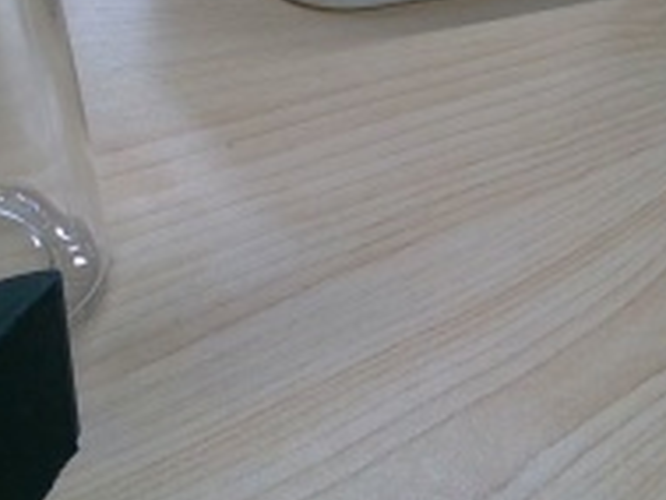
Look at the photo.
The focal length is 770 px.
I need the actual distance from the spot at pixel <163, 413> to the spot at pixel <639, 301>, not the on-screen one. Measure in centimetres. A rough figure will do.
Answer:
13 cm
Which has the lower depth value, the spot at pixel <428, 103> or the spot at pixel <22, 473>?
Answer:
the spot at pixel <22, 473>
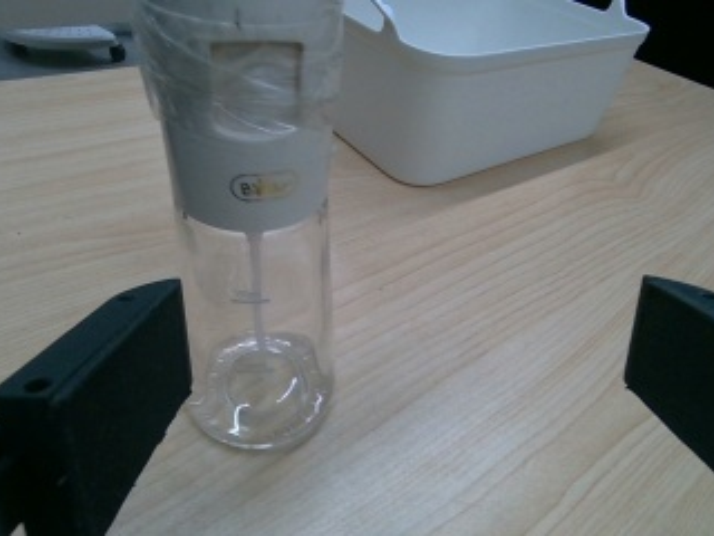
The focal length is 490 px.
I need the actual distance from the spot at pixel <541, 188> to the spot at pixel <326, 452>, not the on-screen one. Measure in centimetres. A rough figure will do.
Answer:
27 cm
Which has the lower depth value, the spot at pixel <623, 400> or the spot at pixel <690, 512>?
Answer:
the spot at pixel <690, 512>
